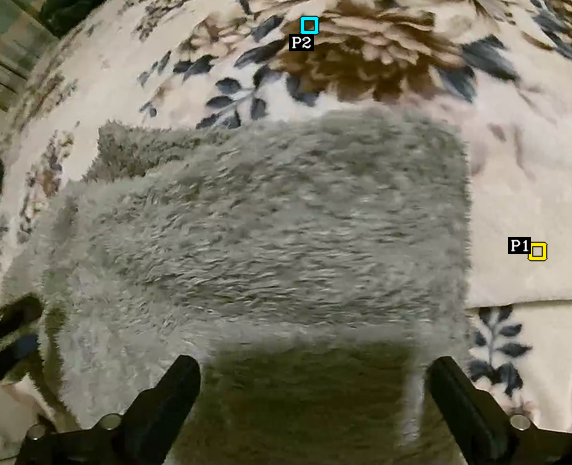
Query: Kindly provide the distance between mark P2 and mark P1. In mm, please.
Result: 256mm.
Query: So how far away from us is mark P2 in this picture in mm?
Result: 226mm.
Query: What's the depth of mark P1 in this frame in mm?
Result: 131mm.
